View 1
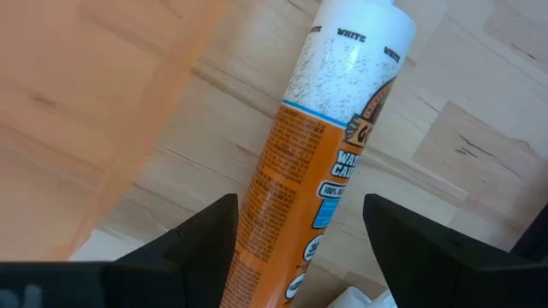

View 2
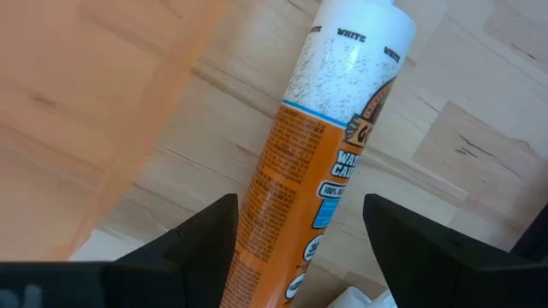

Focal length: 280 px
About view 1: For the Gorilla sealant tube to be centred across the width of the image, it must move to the left.
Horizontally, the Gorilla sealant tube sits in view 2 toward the right.
